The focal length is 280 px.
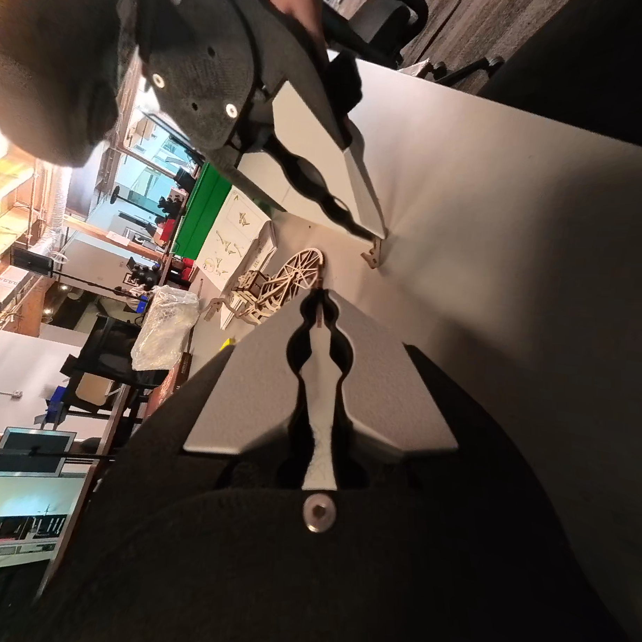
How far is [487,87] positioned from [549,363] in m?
0.294

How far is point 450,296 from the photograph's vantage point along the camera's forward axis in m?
0.140

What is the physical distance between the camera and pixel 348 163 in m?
0.155

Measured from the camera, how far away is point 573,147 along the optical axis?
0.116m

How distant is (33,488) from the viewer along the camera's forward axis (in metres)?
4.730

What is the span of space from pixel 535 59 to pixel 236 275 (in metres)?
0.385

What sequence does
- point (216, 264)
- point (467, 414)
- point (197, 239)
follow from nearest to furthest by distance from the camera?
point (467, 414) → point (216, 264) → point (197, 239)

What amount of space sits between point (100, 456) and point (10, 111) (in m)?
2.272

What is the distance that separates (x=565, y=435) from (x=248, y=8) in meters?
0.202

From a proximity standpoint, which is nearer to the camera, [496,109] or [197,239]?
[496,109]

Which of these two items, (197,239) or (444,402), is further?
(197,239)

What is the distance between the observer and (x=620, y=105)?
0.171 meters

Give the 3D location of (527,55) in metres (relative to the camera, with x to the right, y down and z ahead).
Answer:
(0.175, -0.226, 0.237)

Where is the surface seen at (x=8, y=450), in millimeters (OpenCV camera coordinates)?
(-1705, 706, 1548)

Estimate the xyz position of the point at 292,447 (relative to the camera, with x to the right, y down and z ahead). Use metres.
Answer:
(-0.007, 0.032, 0.072)

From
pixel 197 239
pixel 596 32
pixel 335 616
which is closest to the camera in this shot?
pixel 335 616

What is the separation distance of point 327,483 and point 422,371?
0.380 feet

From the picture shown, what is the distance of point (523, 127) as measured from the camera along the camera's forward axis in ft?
0.451

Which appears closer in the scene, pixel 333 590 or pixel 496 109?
pixel 333 590

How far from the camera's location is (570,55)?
0.204 metres

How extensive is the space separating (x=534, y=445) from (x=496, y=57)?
154.1 centimetres

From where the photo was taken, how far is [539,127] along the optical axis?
0.429 feet

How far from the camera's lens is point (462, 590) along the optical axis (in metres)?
0.042
